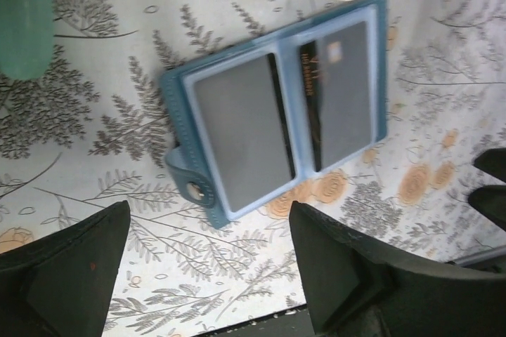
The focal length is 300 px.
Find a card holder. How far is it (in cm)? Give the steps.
Location: (275, 102)
Endpoints: (259, 38), (311, 177)
Apparent size = √((311 - 259)² + (177 - 38)²) = 148 px
Real size ≈ 9.8 cm
Depth = focal length × real size / apparent size = 300 × 9.8 / 148 = 19.9 cm
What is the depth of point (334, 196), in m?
0.244
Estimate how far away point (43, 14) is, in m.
0.116
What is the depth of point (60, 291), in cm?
8.2
